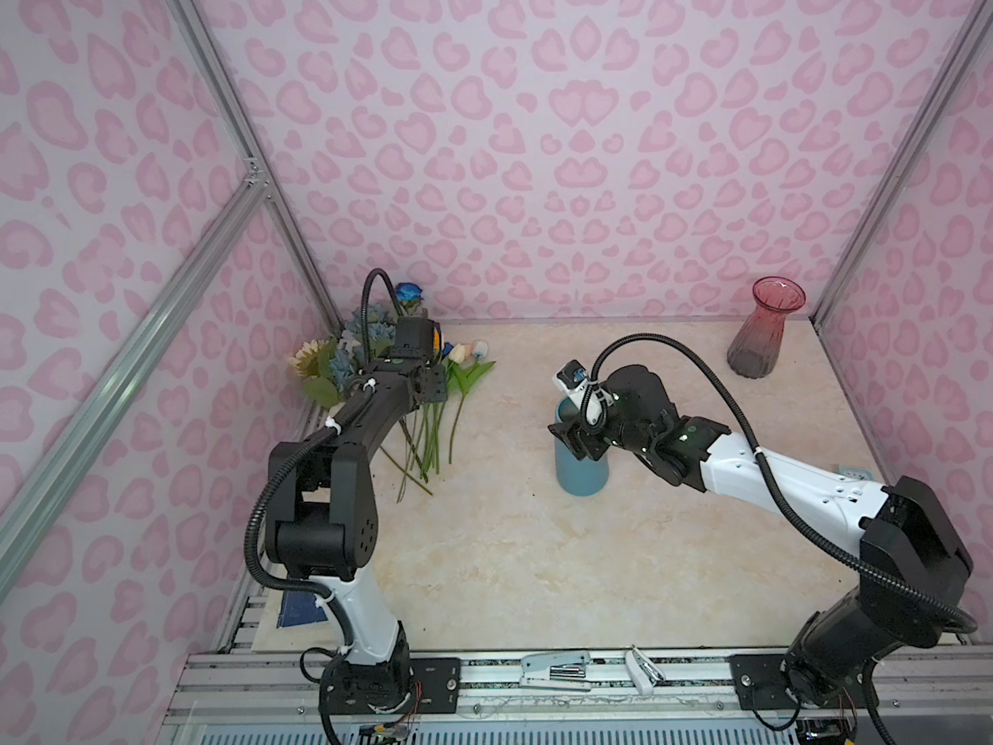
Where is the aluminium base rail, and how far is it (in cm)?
(655, 697), 73.8 cm
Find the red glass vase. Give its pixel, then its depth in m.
(753, 349), 1.062 m
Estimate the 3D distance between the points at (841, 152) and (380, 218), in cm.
90.6
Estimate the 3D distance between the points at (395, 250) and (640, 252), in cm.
53.5
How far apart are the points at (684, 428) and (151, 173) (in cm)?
81.3
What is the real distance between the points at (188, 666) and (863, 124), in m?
1.440
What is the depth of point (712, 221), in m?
1.064
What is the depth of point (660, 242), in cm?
110.2
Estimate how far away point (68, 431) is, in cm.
57.3
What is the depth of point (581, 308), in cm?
123.8
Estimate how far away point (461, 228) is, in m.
1.066
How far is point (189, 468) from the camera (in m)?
0.791
